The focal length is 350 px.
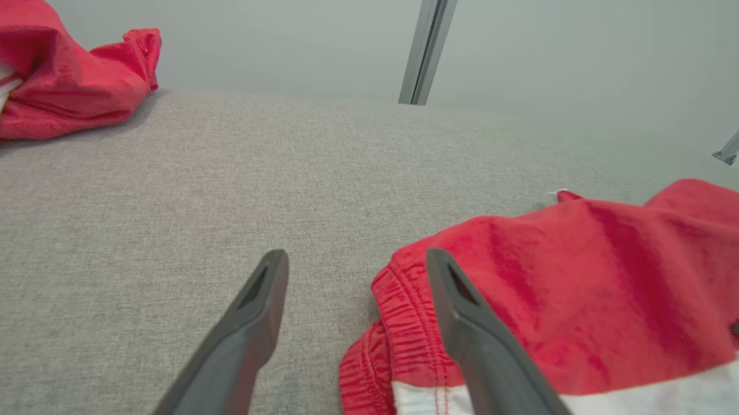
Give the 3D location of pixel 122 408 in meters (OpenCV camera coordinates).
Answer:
(-0.091, 0.075, 0.124)

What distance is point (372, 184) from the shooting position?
25.3 cm

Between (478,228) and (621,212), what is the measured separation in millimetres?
62

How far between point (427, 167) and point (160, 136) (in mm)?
207

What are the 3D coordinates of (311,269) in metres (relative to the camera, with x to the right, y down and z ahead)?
(-0.030, 0.033, 0.185)

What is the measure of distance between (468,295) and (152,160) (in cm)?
23.2

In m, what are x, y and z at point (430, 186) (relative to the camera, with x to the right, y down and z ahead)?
(0.045, -0.016, 0.264)

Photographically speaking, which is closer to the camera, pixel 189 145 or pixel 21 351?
pixel 21 351

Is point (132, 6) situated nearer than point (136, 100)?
No

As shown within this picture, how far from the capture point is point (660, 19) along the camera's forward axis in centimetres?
69.8

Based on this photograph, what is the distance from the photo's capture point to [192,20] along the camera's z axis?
542 millimetres

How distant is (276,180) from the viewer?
0.237m

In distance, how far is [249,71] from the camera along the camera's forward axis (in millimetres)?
613

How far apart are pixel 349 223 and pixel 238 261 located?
0.068m

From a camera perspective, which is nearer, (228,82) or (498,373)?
(498,373)

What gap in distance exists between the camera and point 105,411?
123 millimetres

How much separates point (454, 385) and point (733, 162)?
134.3 cm

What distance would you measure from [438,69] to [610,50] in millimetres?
373

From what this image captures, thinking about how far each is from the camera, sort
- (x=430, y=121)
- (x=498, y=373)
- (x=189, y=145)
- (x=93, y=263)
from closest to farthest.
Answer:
(x=498, y=373), (x=93, y=263), (x=189, y=145), (x=430, y=121)

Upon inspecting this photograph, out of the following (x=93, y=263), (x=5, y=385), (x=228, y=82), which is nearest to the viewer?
(x=5, y=385)

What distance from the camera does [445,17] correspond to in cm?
63.5

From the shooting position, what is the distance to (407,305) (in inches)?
5.44

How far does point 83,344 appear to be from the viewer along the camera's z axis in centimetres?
13.8
